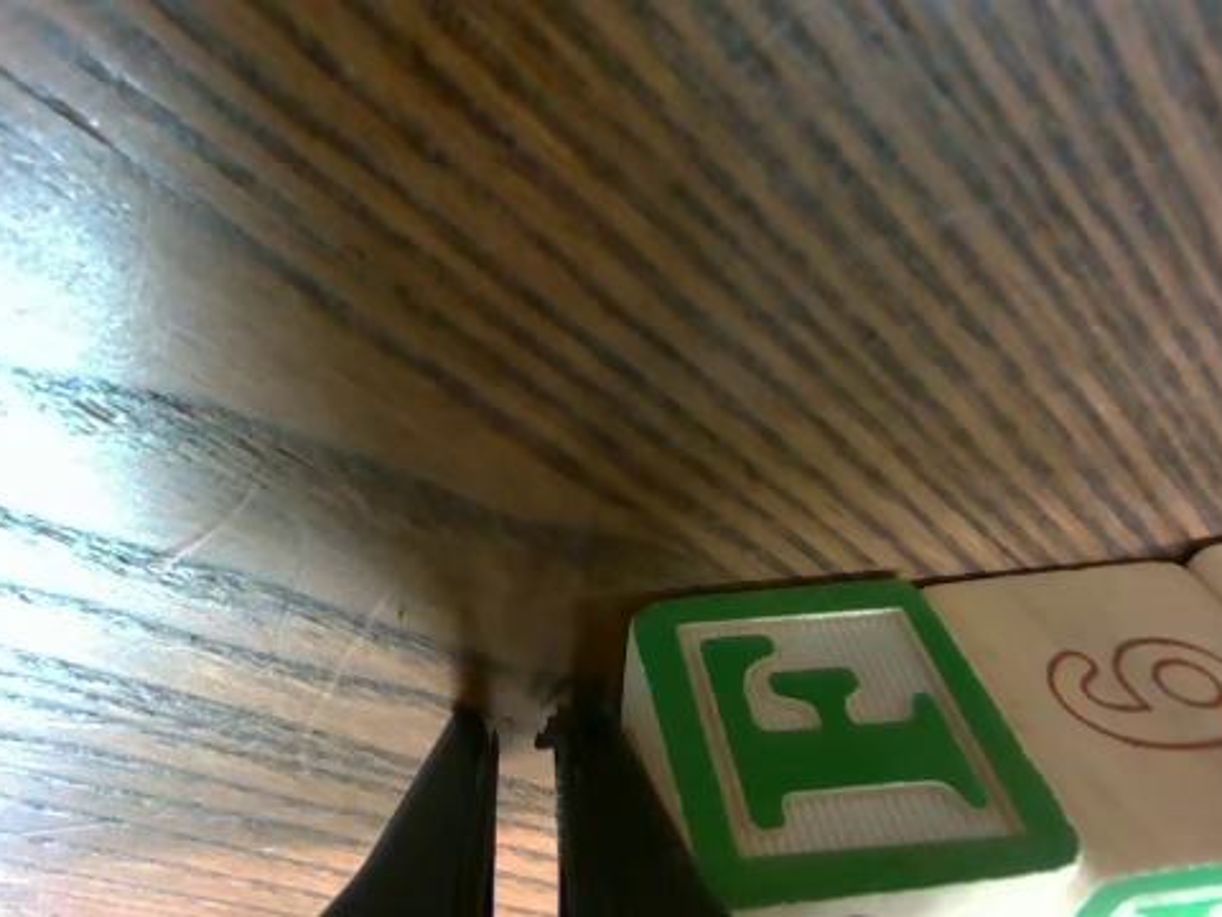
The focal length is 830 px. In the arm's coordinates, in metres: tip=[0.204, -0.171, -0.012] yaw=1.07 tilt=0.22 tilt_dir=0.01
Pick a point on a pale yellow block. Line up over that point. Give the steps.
Pale yellow block: pixel (1187, 778)
Going straight down, the gripper lands at: (510, 740)
Error right in the image: about 0.055 m
Error up in the image: about 0.023 m, after correcting for the viewing angle (in raw pixels, the point is below the landing spot)
Image right, in the arm's axes = (cos(yaw), sin(yaw)) = (cos(1.07), sin(1.07)) = (0.480, 0.877)
Image up, in the arm's axes = (-sin(yaw), cos(yaw)) = (-0.877, 0.480)
Move = error right * image right + error up * image up = 0.055 * (0.480, 0.877) + 0.023 * (-0.877, 0.480) = (0.006, 0.059) m
New position = tip + move = (0.204, -0.171) + (0.006, 0.059) = (0.210, -0.112) m
Length of the move = sqrt(0.006^2 + 0.059^2) = 0.059 m
Lined up already (within 0.02 m)? 0.059 >= 0.02, so no
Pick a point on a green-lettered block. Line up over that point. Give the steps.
Green-lettered block: pixel (849, 780)
Going straight down, the gripper lands at: (510, 740)
Error right in the image: about 0.026 m
Error up in the image: about 0.022 m, after correcting for the viewing angle (in raw pixels, the point is below the landing spot)
Image right, in the arm's axes = (cos(yaw), sin(yaw)) = (cos(1.07), sin(1.07)) = (0.480, 0.877)
Image up, in the arm's axes = (-sin(yaw), cos(yaw)) = (-0.877, 0.480)
Move = error right * image right + error up * image up = 0.026 * (0.480, 0.877) + 0.022 * (-0.877, 0.480) = (-0.007, 0.033) m
New position = tip + move = (0.204, -0.171) + (-0.007, 0.033) = (0.197, -0.138) m
Length of the move = sqrt((-0.007)^2 + 0.033^2) = 0.034 m
Lined up already (within 0.02 m)? 0.034 >= 0.02, so no
